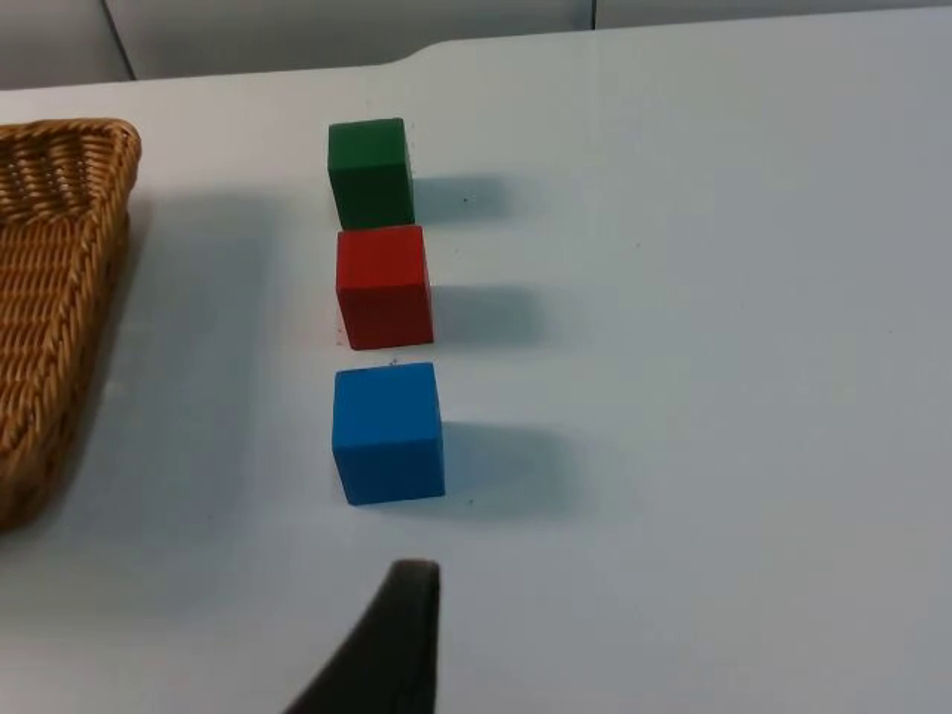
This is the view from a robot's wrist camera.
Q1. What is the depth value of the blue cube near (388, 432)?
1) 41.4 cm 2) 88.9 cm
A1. 1) 41.4 cm

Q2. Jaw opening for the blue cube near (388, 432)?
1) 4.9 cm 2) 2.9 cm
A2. 1) 4.9 cm

